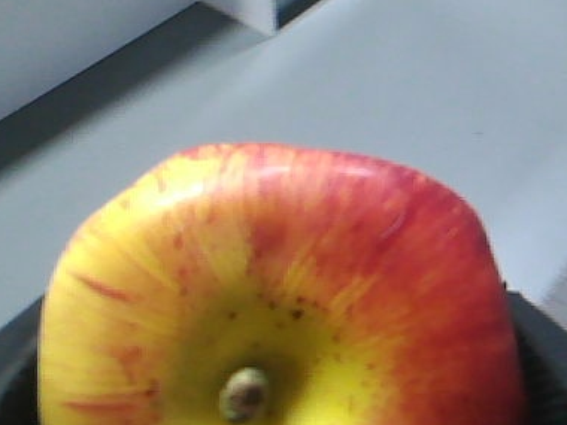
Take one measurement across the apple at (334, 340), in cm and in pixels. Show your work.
Actual size: about 5.8 cm
Edge pixels: (39, 340), (514, 340)
Apparent size = 514 - 39 = 475 px
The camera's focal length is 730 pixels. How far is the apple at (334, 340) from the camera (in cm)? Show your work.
Distance from the camera = focal length * actual size / apparent size = 730 * 5.8 / 475 = 8.9 cm
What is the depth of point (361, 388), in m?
0.09
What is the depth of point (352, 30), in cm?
216.9
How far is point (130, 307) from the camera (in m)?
0.09
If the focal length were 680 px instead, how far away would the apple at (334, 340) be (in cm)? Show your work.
Distance from the camera = focal length * actual size / apparent size = 680 * 5.8 / 475 = 8.3 cm
